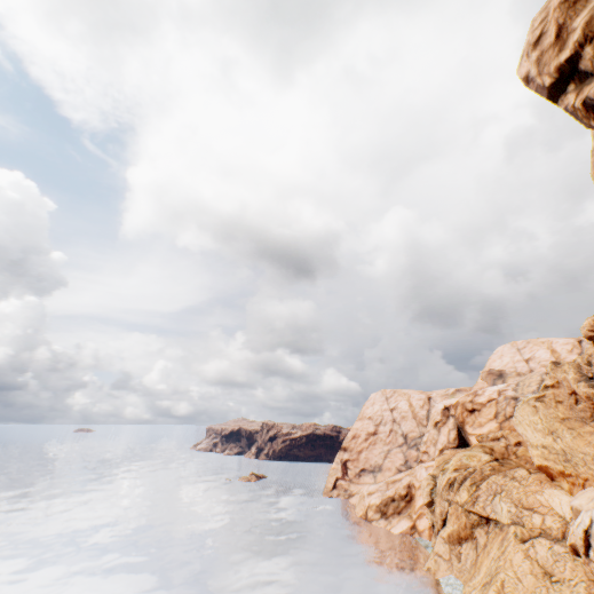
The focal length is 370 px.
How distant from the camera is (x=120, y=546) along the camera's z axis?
194 feet

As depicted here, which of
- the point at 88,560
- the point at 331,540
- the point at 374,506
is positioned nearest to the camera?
the point at 88,560

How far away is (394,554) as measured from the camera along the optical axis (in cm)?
5656

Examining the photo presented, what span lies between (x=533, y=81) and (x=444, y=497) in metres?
62.3

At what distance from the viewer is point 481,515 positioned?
50142 millimetres

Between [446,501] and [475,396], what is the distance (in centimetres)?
2615

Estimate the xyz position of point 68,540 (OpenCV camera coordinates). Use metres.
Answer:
(-37.39, 40.04, 61.60)

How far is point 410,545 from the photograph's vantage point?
6048cm

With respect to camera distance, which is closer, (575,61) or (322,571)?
(575,61)

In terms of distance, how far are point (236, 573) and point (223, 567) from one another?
302 cm

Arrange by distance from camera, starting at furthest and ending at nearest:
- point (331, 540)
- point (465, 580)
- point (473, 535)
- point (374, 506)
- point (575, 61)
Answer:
point (374, 506)
point (331, 540)
point (473, 535)
point (465, 580)
point (575, 61)

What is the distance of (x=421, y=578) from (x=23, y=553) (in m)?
58.0

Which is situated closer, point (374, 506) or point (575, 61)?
point (575, 61)

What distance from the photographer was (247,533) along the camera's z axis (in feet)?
215

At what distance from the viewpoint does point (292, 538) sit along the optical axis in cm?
6325

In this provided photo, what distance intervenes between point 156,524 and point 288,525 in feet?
82.1

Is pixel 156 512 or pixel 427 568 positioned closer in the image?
pixel 427 568

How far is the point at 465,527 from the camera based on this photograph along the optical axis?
5059 cm

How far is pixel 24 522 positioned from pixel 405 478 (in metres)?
74.1

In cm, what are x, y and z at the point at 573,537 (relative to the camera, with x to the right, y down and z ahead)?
(3071, 2656, 3961)

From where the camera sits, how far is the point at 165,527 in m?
68.8

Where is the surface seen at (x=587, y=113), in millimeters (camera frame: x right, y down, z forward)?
(5344, -3355, 6524)

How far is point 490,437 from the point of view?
208 ft
